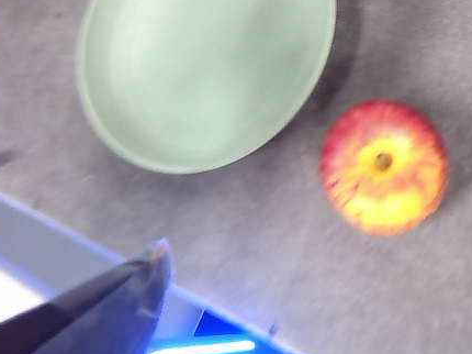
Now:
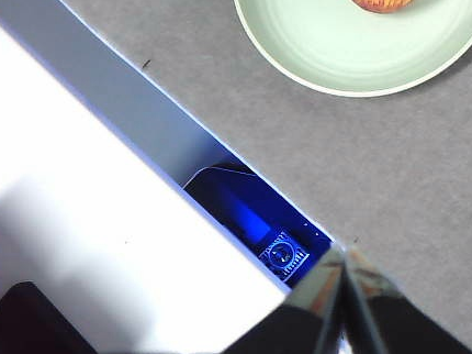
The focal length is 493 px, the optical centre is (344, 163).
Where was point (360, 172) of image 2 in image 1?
[262, 244]
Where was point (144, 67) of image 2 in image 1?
[35, 208]
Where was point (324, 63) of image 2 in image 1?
[196, 142]
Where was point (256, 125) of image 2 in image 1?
[148, 230]
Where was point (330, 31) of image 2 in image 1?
[196, 108]
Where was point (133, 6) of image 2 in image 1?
[15, 152]
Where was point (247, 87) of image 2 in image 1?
[131, 193]
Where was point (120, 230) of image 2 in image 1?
out of view
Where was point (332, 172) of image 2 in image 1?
[233, 254]
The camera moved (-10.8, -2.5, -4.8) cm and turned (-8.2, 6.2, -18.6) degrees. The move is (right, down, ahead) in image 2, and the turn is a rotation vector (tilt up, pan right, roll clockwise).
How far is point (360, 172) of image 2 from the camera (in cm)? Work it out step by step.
Match in image 1: (262, 244)
Lens distortion: small
Corrected for the turn = (262, 244) rotated by (8.2, -6.2, 18.6) degrees = (197, 136)
Disparity in x = 197 - 360 = -163 px
Pixels from centre = 197 - 344 = -147 px
Depth = (focal length * move right - pixels from centre * move ahead) / disparity = (493 * (-10.8) - (-147) * (-4.8)) / (-163) = (-5324.4 - 705.6) / (-163) = -6030 / (-163) = 37.0 cm
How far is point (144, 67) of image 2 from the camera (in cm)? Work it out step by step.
Match in image 1: (35, 208)
Lens distortion: small
Corrected for the turn = (35, 208) rotated by (8.2, -6.2, 18.6) degrees = (-35, 20)
Disparity in x = -35 - 144 = -179 px
Pixels from centre = -35 - 344 = -379 px
Depth = (focal length * move right - pixels from centre * move ahead) / disparity = (493 * (-10.8) - (-379) * (-4.8)) / (-179) = (-5324.4 - 1819.2) / (-179) = -7143.6 / (-179) = 39.9 cm
